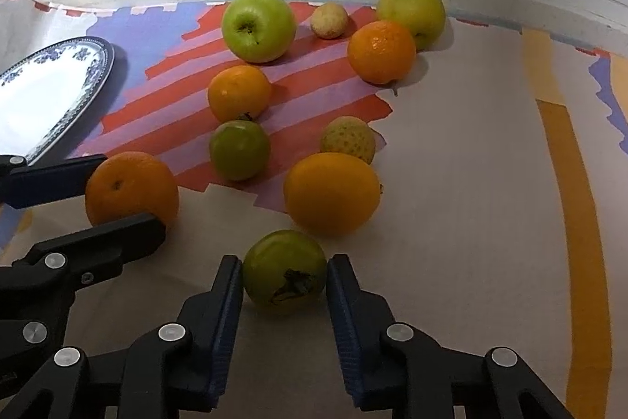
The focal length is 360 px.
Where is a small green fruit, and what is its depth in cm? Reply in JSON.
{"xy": [285, 272], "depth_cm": 10.9}
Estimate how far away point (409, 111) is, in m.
0.189
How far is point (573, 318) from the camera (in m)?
0.101
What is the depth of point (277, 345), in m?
0.117
